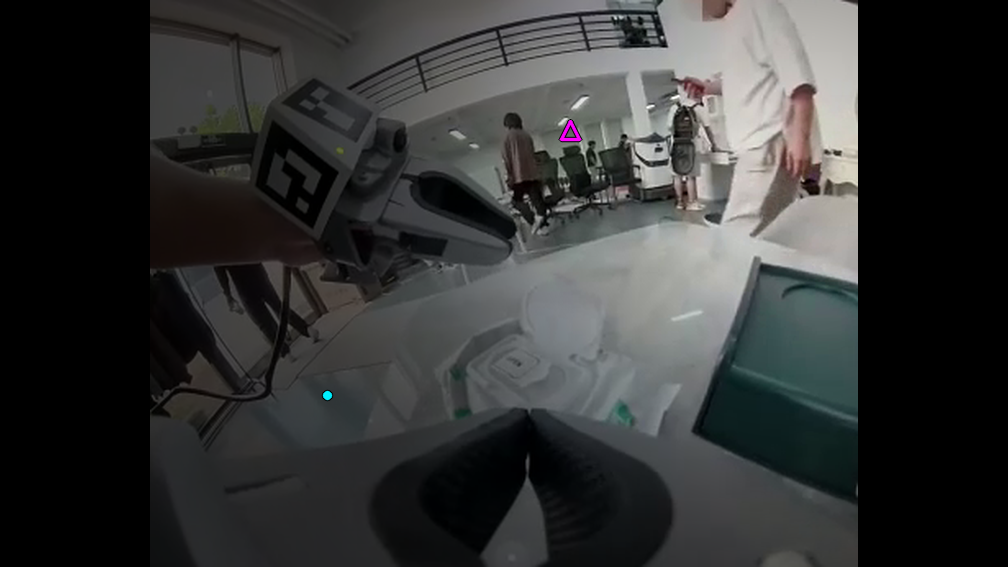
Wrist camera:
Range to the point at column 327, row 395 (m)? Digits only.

1.56

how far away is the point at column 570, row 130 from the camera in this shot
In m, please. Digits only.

5.54

